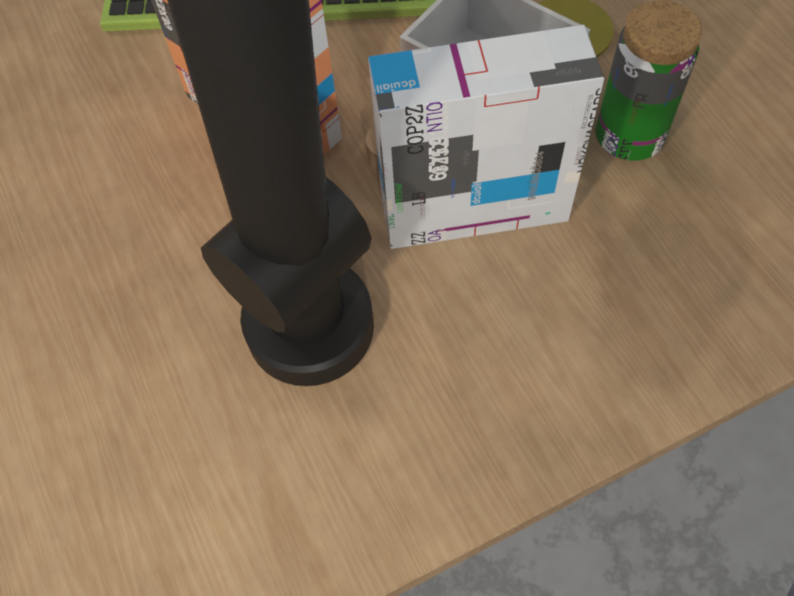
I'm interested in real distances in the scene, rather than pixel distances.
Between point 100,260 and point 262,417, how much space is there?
219 mm

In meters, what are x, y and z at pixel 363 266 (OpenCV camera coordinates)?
(-0.030, -0.028, 0.740)

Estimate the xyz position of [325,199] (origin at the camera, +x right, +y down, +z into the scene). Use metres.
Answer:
(-0.045, -0.062, 0.532)

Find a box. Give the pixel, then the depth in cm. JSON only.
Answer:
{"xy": [483, 133], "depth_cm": 62.5}

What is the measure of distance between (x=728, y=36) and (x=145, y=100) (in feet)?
1.94

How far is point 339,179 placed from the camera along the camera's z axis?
786 millimetres

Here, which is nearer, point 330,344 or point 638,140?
point 330,344

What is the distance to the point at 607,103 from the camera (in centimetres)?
74.4

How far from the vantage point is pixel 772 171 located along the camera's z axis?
77.1 cm

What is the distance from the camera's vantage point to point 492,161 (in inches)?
25.88

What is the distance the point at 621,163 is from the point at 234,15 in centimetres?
51.2

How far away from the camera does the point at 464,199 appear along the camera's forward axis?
27.42 inches

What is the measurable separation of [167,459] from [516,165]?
36.1 cm

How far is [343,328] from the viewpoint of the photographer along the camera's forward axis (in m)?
0.67

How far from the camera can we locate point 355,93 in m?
0.83

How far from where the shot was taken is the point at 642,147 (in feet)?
2.49

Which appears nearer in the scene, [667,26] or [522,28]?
[667,26]

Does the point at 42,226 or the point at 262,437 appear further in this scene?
the point at 42,226
